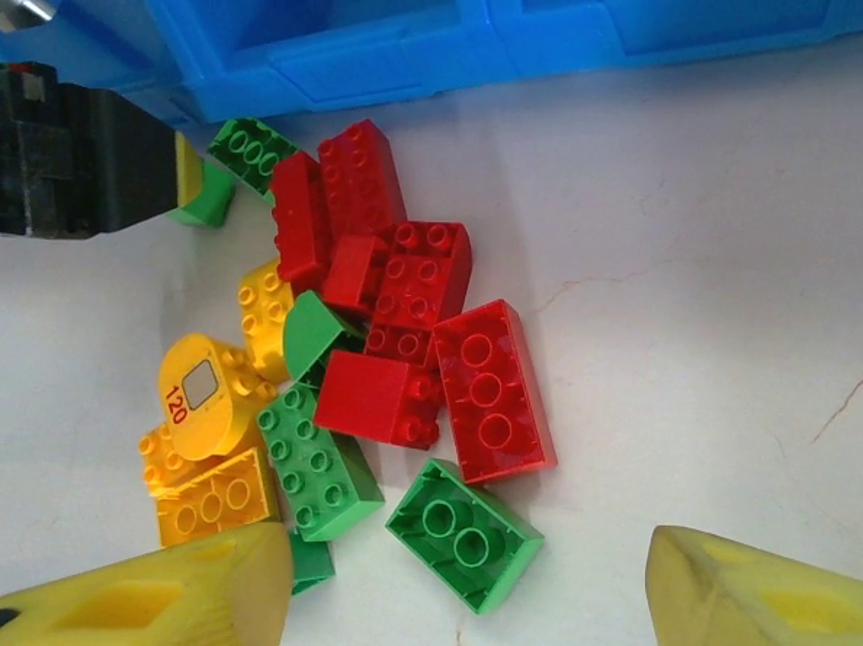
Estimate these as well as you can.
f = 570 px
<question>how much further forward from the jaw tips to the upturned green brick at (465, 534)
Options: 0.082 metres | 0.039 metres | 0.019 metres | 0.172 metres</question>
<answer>0.082 metres</answer>
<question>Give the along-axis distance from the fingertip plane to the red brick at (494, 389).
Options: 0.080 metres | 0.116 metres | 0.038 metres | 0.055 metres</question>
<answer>0.116 metres</answer>
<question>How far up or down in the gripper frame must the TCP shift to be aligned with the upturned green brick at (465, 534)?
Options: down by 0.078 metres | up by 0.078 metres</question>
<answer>down by 0.078 metres</answer>
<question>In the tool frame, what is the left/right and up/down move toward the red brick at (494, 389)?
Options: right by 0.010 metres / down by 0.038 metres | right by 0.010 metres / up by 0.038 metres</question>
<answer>right by 0.010 metres / down by 0.038 metres</answer>
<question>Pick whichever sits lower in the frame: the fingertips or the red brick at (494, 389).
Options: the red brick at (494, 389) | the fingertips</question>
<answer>the fingertips</answer>
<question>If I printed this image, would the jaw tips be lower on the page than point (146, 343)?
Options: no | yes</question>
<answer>yes</answer>
